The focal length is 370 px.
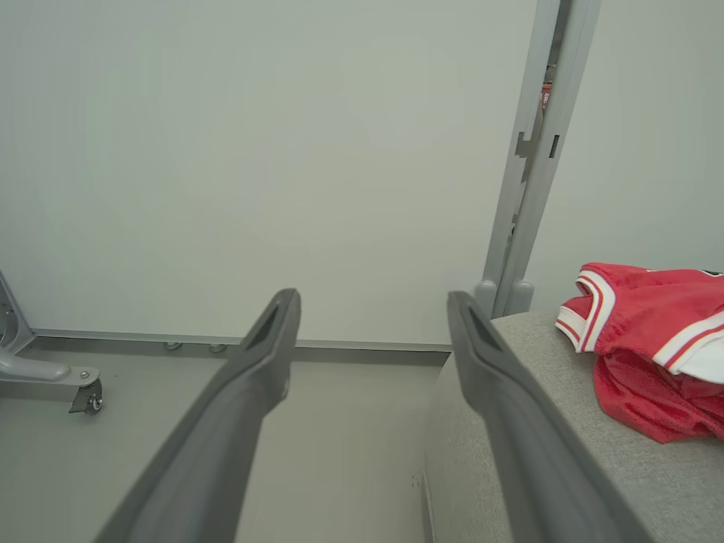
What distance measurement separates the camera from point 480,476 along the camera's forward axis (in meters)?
0.312

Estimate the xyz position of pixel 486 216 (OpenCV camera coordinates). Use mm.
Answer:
(217, -94, 645)

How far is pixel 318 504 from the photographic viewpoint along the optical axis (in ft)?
1.842

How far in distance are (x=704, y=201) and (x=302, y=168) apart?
0.685 m

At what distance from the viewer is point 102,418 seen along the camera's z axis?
68.5 centimetres

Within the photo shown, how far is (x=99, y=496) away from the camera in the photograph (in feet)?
1.839

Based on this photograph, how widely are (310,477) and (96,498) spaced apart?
33.4 cm

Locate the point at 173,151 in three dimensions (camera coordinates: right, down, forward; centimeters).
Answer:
(-30.6, -19.4, 59.4)

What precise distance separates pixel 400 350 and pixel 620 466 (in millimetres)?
615

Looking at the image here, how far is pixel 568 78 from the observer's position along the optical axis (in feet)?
1.772

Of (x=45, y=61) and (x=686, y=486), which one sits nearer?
(x=686, y=486)

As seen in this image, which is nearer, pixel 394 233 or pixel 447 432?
pixel 447 432

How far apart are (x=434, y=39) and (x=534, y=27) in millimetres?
140

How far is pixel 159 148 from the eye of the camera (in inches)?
23.25

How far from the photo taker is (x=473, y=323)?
0.095 meters

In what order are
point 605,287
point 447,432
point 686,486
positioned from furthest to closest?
point 447,432
point 605,287
point 686,486

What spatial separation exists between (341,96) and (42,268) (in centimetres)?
66.6

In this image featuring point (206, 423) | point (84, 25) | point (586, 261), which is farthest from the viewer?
point (586, 261)

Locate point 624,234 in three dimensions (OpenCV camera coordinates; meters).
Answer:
(0.466, -0.066, 0.653)

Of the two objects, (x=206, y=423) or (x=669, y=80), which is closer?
(x=206, y=423)

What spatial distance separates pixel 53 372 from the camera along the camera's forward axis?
674mm

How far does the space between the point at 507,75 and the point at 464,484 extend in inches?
21.15

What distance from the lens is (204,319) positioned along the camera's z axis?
758mm
